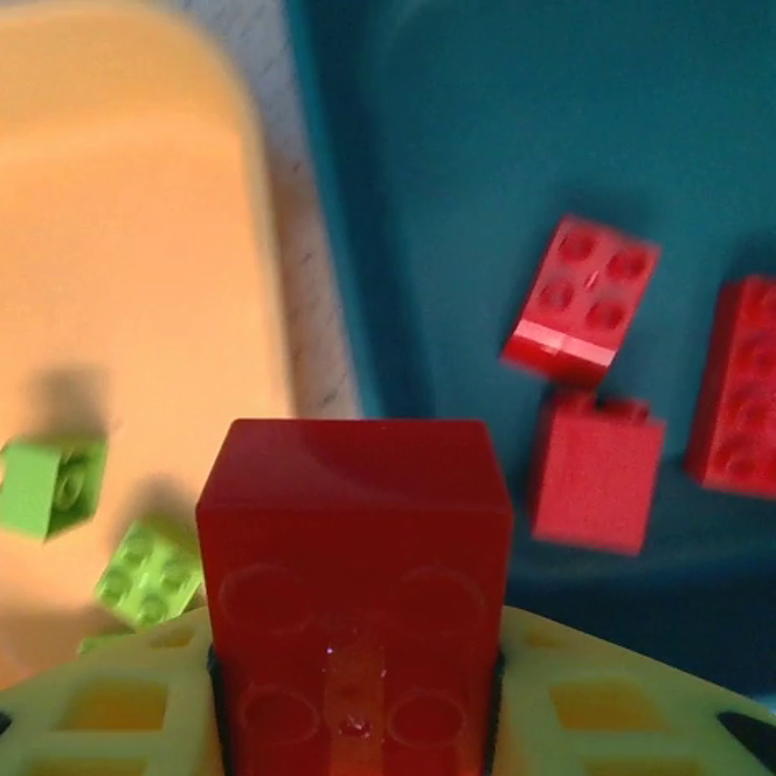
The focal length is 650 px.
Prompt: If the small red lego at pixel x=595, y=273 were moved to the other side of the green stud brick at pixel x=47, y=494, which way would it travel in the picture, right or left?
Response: left

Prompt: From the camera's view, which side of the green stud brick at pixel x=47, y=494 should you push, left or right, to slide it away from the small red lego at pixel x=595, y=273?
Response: right

